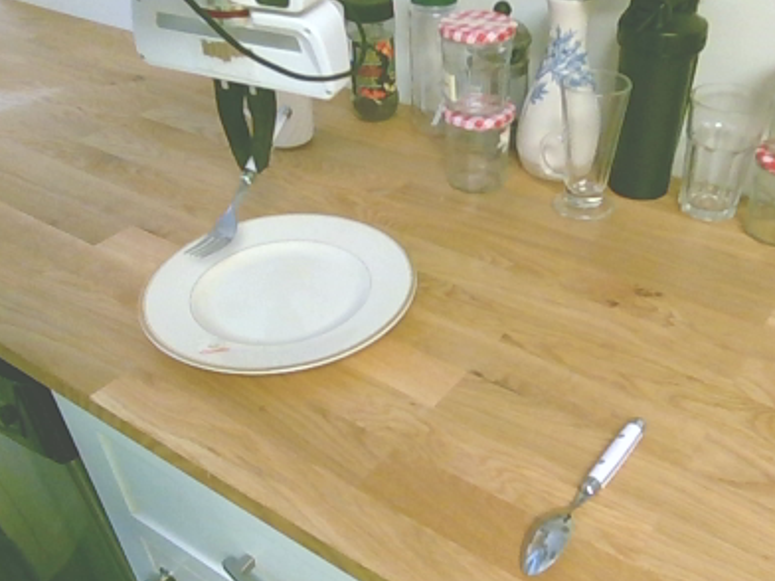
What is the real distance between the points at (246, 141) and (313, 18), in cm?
16.3
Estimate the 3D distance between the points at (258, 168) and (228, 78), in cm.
9.1
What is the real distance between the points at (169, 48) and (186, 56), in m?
0.018
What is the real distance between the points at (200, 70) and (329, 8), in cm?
13.8
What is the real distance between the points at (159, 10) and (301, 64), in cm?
13.8
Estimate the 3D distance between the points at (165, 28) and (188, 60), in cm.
3.1
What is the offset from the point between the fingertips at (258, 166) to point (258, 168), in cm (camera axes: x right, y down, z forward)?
0.3, 0.5, -1.3
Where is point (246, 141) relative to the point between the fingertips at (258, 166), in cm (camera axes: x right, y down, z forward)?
-0.5, -1.9, -2.6
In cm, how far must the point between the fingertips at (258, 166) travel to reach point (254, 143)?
3.6
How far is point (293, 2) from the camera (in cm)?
61.2
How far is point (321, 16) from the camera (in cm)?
63.8
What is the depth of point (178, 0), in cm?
66.2
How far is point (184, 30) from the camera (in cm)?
68.0
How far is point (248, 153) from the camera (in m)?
0.758
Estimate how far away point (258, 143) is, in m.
0.741
